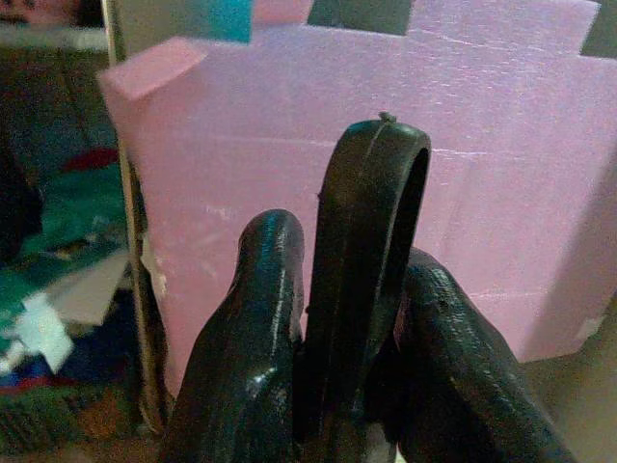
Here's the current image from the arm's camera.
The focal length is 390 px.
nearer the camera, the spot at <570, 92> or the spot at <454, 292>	The spot at <454, 292>
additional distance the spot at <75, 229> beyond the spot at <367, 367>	52.8 centimeters
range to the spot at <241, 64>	25.3 centimeters
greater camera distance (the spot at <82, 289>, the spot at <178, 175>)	The spot at <82, 289>
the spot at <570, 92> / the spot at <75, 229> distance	65.0 centimeters
